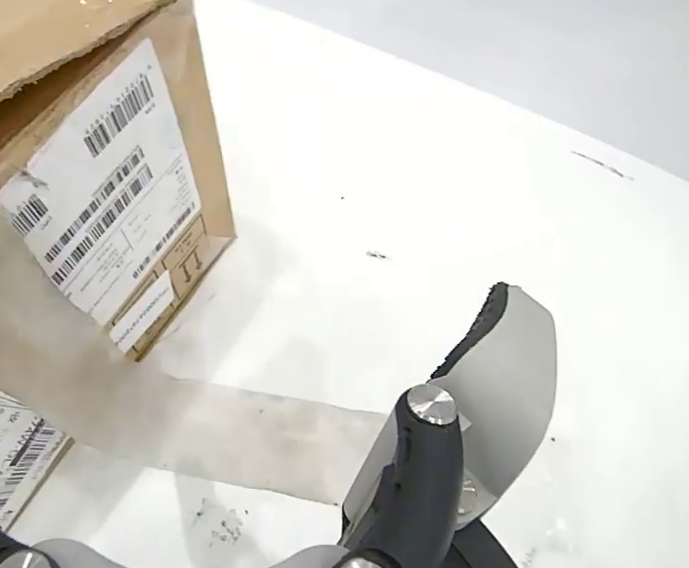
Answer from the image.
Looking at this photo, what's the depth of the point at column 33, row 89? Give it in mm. 127mm
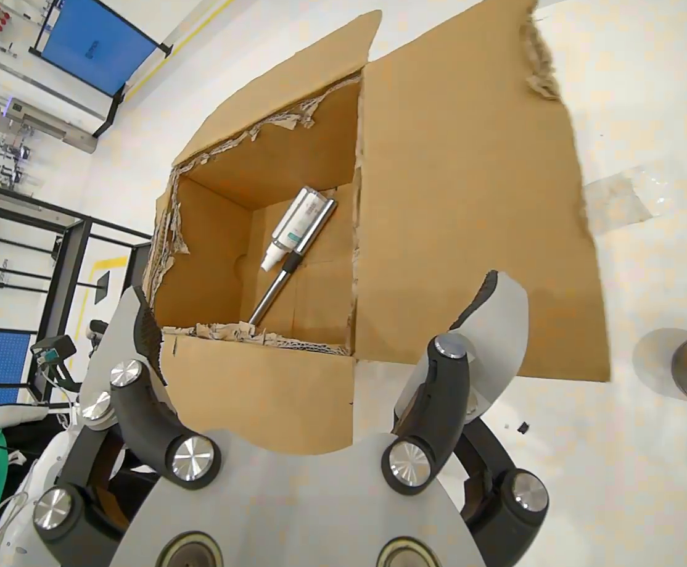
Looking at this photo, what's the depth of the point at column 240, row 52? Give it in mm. 1922mm
